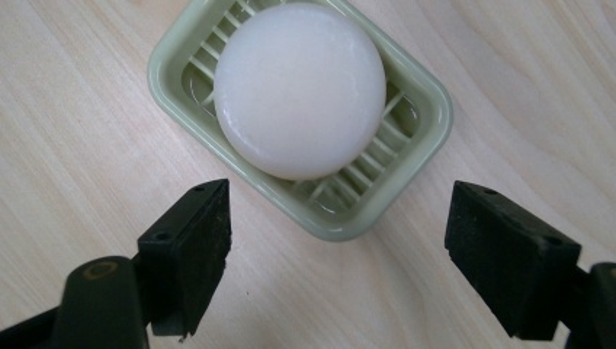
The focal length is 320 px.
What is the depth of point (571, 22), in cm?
15.1
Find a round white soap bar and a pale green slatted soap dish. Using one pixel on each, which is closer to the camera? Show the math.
Round white soap bar: pixel (300, 76), depth: about 10.9 cm
Pale green slatted soap dish: pixel (336, 204), depth: about 15.4 cm
Compare the depths: 10.9 < 15.4
Closer to the camera: round white soap bar
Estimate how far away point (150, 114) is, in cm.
16.9
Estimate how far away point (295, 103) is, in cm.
11.1
